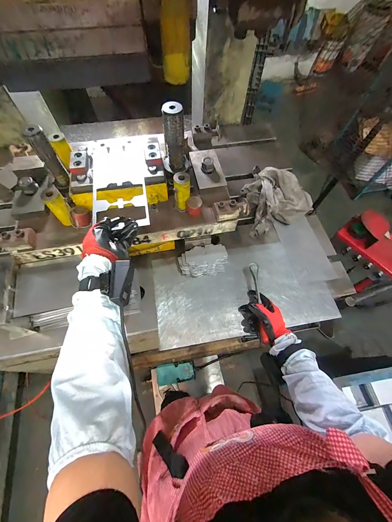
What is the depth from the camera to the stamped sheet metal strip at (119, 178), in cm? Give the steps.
Opposite edges: (138, 141), (138, 226)
Physical size parallel to the image plane ~ 20.3 cm
Size in pixels = 226 - 141 = 85 px
Focal length ~ 230 px
Distance from the camera = focal length * physical size / size in pixels = 230 * 20.3 / 85 = 54.9 cm
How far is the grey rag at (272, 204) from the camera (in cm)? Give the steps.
Opposite edges: (252, 229), (312, 205)
Physical size parallel to the image plane ~ 22.0 cm
Size in pixels = sqrt((312 - 252)**2 + (229 - 205)**2) = 65 px
Distance from the camera = focal length * physical size / size in pixels = 230 * 22.0 / 65 = 77.8 cm
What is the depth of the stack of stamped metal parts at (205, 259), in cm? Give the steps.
Opposite edges: (178, 265), (228, 257)
Physical size parallel to the image plane ~ 14.6 cm
Size in pixels = sqrt((228 - 178)**2 + (265 - 257)**2) = 51 px
Distance from the camera = focal length * physical size / size in pixels = 230 * 14.6 / 51 = 65.8 cm
